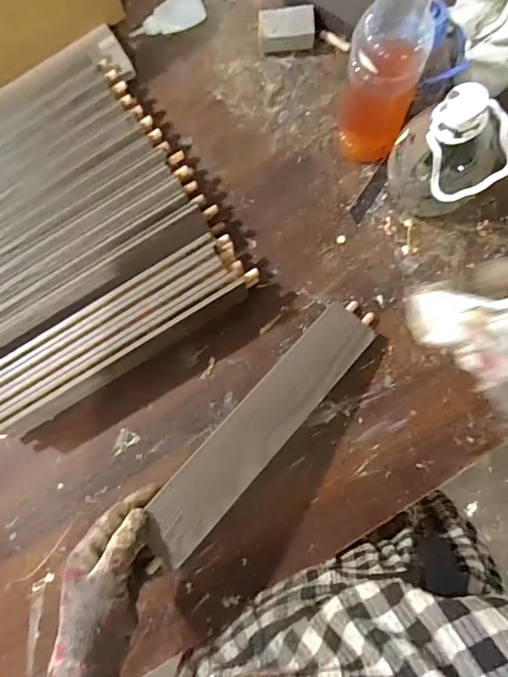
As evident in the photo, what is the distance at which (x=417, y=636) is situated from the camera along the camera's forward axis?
0.741 ft

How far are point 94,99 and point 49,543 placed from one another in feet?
1.561

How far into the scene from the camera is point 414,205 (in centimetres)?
43.8

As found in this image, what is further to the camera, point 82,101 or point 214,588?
point 82,101

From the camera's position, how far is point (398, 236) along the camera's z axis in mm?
464

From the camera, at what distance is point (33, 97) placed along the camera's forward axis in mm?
479

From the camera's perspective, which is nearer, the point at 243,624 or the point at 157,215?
the point at 243,624

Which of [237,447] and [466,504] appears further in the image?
[466,504]

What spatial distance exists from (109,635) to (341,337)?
31.5 centimetres

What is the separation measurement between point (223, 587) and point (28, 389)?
27.2 cm

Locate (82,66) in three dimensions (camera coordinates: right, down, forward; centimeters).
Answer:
(-18.9, -29.8, 47.9)

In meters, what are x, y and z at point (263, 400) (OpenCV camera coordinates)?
(0.009, 0.059, 0.407)

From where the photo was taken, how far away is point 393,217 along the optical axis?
467 mm

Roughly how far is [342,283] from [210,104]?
0.259 meters

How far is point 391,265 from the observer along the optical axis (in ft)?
1.500

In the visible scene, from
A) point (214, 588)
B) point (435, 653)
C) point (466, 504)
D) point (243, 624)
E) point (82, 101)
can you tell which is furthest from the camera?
point (466, 504)

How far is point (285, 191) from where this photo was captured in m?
0.483

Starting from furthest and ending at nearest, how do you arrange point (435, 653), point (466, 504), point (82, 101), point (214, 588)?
point (466, 504), point (82, 101), point (214, 588), point (435, 653)

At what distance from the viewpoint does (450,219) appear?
46.7 centimetres

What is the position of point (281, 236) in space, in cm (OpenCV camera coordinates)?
(2.9, -11.0, 47.4)

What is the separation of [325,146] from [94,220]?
263 millimetres

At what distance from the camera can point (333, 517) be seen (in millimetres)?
420

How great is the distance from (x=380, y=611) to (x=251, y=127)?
1.554ft
